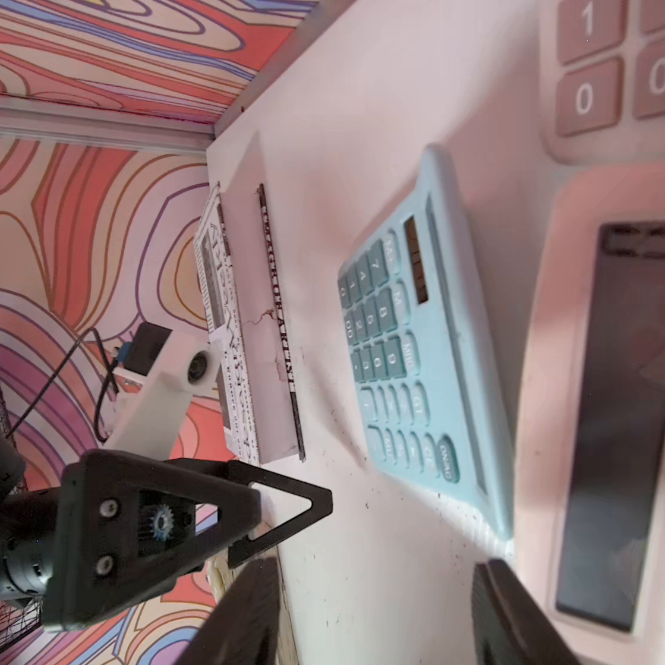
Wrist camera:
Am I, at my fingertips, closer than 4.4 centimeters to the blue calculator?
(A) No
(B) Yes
(A)
